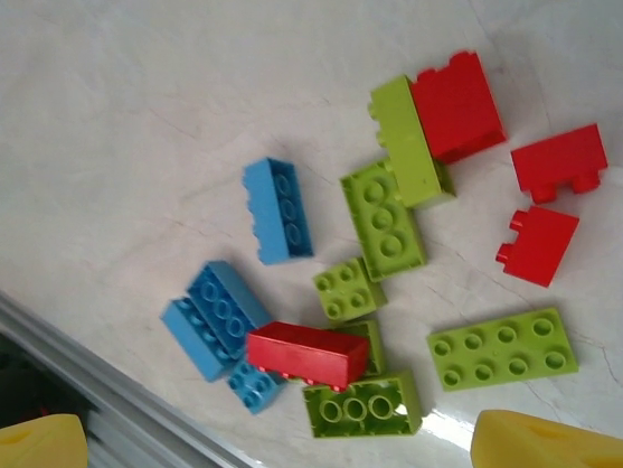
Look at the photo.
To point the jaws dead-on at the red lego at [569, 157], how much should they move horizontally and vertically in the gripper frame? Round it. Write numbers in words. right twelve centimetres, up three centimetres
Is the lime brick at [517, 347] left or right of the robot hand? right
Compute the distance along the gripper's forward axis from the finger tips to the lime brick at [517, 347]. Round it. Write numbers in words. eleven centimetres
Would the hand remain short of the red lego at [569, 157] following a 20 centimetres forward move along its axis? no
